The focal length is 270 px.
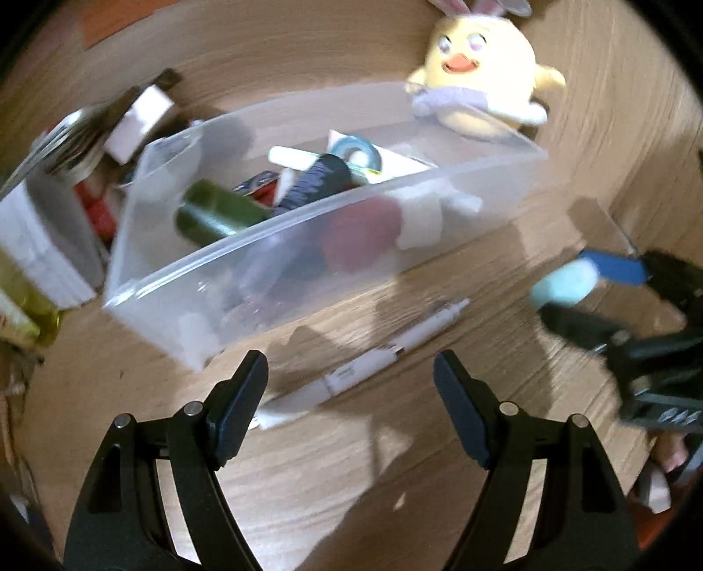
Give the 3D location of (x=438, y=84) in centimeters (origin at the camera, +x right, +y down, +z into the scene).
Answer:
(10.5, -24.2, 24.8)

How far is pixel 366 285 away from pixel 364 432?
0.085 m

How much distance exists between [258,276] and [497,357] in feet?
0.438

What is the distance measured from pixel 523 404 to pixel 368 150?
204mm

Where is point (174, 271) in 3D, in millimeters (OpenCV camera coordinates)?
(-61, -4, 79)

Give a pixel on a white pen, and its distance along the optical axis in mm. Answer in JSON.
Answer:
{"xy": [364, 369], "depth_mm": 125}

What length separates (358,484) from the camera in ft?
0.333

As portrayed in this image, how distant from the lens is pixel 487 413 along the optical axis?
68 millimetres

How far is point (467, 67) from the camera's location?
0.672ft

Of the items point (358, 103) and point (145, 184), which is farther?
point (358, 103)

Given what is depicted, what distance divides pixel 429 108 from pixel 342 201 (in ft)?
0.664

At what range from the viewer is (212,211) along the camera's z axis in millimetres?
136

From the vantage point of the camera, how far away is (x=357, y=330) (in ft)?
0.488

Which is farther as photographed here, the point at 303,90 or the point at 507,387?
the point at 303,90

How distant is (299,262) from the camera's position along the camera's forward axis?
11.2 centimetres

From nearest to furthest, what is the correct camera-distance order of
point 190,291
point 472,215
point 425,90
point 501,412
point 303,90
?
point 501,412 < point 190,291 < point 472,215 < point 425,90 < point 303,90

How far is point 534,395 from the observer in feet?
0.392

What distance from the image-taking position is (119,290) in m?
0.072
